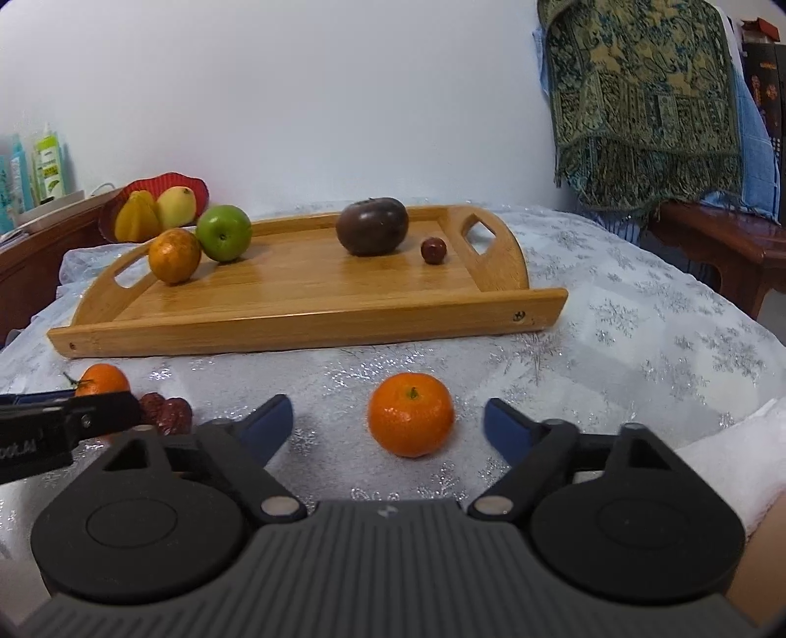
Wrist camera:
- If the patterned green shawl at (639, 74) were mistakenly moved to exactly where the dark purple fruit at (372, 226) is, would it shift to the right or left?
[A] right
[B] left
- [B] left
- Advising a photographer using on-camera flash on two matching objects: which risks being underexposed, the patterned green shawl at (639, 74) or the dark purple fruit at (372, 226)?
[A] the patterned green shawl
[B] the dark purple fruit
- [A] the patterned green shawl
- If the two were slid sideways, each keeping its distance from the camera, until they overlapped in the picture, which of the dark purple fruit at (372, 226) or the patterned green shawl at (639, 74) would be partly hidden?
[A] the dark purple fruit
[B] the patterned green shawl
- [B] the patterned green shawl
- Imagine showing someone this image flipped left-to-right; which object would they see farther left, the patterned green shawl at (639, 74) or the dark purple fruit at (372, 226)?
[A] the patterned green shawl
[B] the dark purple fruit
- [A] the patterned green shawl
